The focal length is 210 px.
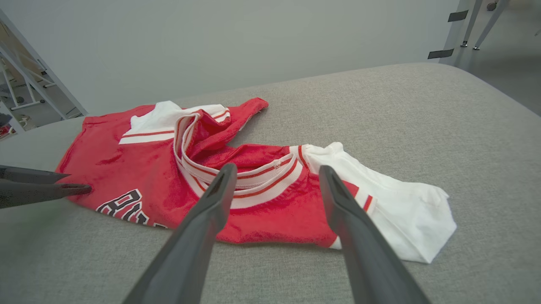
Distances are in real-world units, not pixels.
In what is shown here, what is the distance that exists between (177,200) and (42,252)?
0.165 m

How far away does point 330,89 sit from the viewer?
357mm

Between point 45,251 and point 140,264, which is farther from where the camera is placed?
point 45,251

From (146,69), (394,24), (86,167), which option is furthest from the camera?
(146,69)

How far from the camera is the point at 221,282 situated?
0.166 meters

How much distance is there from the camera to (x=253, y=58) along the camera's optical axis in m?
0.599

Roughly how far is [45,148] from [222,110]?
0.368 metres

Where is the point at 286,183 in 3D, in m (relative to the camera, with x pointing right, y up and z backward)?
(0.016, -0.031, -0.193)

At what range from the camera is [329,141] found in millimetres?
255

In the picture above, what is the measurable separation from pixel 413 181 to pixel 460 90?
0.738 feet

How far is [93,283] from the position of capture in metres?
0.180

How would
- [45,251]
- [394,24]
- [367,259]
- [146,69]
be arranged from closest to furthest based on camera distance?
[367,259]
[45,251]
[394,24]
[146,69]

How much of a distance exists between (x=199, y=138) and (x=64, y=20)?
656 millimetres

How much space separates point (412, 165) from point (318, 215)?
4.77 inches

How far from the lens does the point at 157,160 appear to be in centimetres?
24.3

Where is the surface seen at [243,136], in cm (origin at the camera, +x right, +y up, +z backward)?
(-3.6, 2.1, -28.8)

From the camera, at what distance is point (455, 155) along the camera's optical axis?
0.218 meters

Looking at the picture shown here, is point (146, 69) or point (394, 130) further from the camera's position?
point (146, 69)

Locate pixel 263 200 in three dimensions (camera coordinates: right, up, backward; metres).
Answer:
(-0.005, -0.046, -0.193)

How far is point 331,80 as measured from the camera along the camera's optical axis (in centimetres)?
38.7

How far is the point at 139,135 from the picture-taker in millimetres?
281

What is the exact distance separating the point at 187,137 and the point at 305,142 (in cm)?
14.0

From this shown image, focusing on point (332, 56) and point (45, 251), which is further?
point (332, 56)
